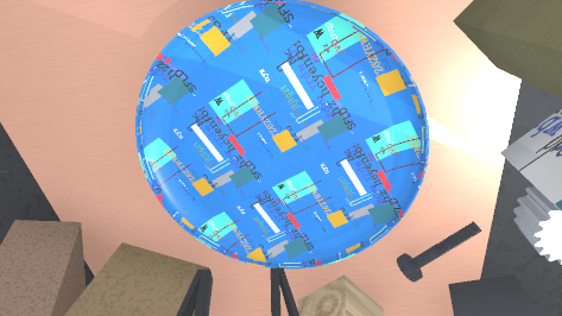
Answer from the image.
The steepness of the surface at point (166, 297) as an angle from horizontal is 90 degrees.
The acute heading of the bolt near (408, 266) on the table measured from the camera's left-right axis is 50 degrees.
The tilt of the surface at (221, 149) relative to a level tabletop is 0 degrees.
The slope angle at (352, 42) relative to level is 26 degrees.
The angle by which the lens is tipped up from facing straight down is 27 degrees.
